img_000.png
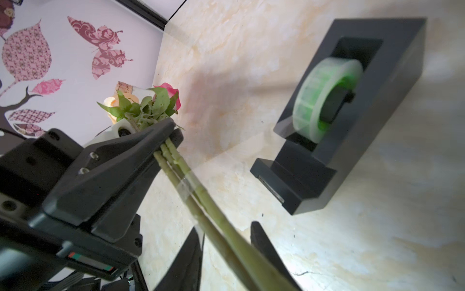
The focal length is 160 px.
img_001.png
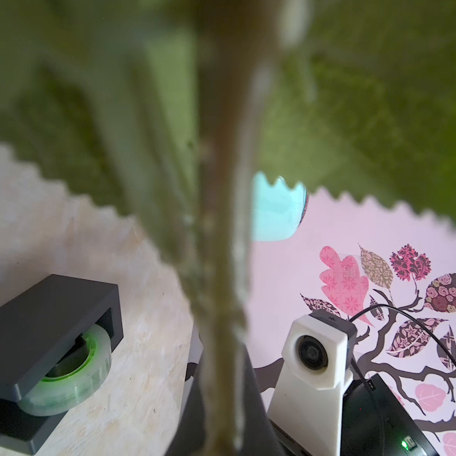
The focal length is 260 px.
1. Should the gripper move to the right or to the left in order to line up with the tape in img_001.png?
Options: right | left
left
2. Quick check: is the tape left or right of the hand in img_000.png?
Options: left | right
right
